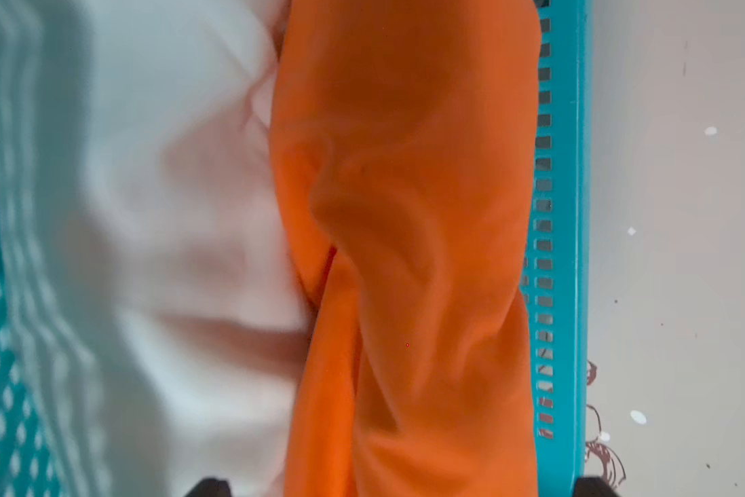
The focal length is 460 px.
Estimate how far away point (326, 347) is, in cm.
14.9
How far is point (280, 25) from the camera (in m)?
0.139
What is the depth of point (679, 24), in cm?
22.9
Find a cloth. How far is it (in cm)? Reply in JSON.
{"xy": [404, 126], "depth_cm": 12.7}
